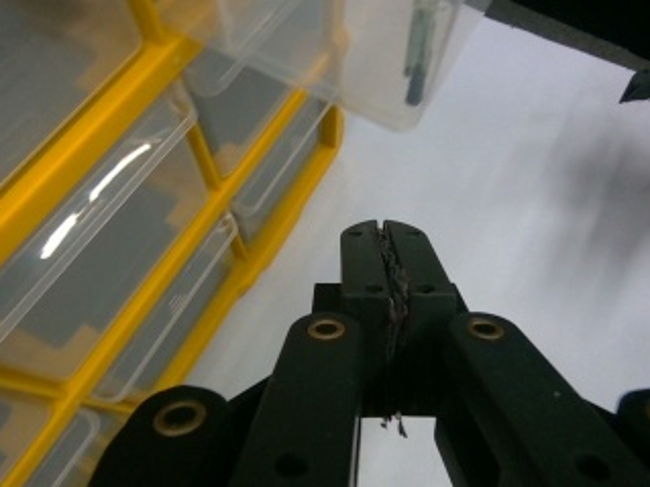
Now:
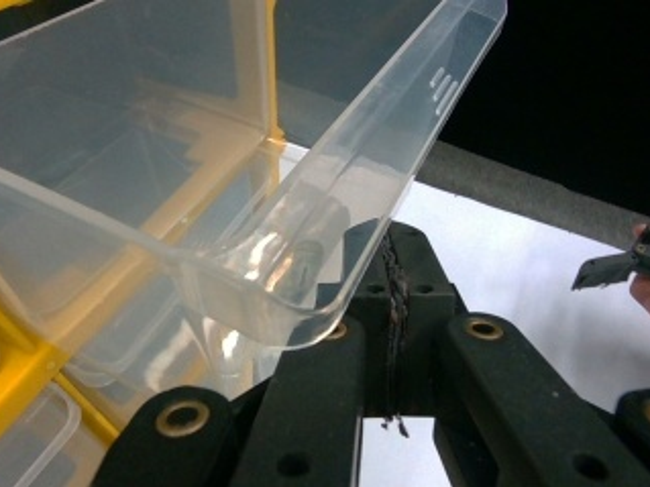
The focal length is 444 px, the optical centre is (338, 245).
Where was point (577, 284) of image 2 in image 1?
[626, 95]
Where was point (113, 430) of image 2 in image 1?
[209, 163]
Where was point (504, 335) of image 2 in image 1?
on the gripper
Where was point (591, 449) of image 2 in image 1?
on the gripper
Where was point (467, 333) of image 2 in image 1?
on the gripper
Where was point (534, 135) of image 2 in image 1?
out of view
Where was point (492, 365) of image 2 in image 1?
on the gripper
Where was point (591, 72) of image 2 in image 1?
out of view
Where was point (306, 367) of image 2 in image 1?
on the gripper
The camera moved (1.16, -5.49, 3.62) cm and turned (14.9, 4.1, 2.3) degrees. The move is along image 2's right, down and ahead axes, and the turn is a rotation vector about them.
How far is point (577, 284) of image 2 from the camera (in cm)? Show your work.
In image 1: (626, 95)
Lens distortion: small
Without the rotation = (626, 95) rotated by (-14.9, -4.1, -2.3) degrees = (566, 210)
Parallax in y = 210 - 284 = -74 px
Pixels from centre = 210 - 245 = -35 px
Depth = (focal length * move down - pixels from centre * move ahead) / parallax = (444 * (-5.49) - (-35) * 3.62) / (-74) = (-2437.56 - (-126.7)) / (-74) = -2310.86 / (-74) = 31.2 cm
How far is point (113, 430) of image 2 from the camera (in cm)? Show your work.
In image 1: (209, 163)
Lens distortion: small
Without the rotation = (209, 163) rotated by (-14.9, -4.1, -2.3) degrees = (175, 285)
Parallax in y = 285 - 430 = -145 px
Pixels from centre = 285 - 245 = 40 px
Depth = (focal length * move down - pixels from centre * move ahead) / parallax = (444 * (-5.49) - 40 * 3.62) / (-145) = (-2437.56 - 144.8) / (-145) = -2582.36 / (-145) = 17.8 cm
